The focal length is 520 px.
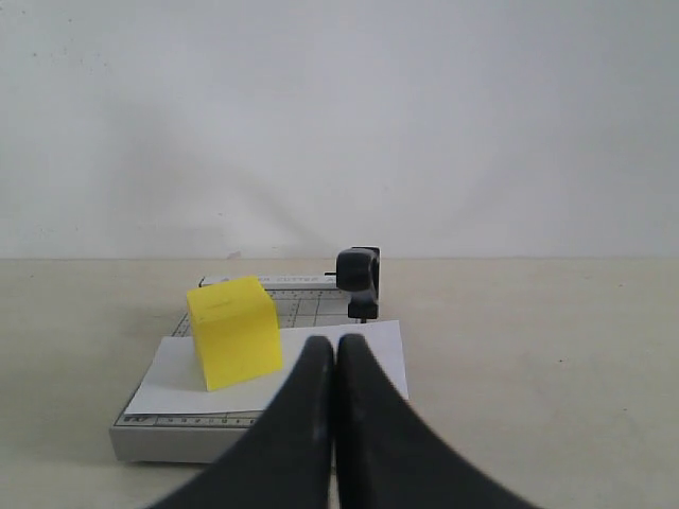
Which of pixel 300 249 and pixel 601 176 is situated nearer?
pixel 601 176

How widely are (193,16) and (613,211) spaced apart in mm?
548

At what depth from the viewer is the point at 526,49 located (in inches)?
22.75

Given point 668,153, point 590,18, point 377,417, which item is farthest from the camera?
point 668,153

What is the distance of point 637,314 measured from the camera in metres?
0.546

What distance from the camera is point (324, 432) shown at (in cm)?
8.0

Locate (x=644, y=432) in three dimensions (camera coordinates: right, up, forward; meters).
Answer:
(0.231, -0.151, 0.398)

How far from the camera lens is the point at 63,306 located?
2.051ft

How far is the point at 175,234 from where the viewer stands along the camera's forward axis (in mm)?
719

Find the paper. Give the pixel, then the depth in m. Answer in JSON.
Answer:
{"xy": [387, 344], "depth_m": 0.458}

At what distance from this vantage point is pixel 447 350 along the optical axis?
50.5cm

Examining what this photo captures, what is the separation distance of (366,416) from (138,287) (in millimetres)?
634

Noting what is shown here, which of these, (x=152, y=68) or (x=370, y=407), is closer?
(x=370, y=407)

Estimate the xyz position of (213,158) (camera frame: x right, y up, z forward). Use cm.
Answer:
(-15.9, 9.4, 66.7)

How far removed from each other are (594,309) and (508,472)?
25.6cm

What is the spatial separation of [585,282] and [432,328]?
20.6 centimetres

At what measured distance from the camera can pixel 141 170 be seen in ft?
2.244

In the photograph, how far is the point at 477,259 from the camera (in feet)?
2.240
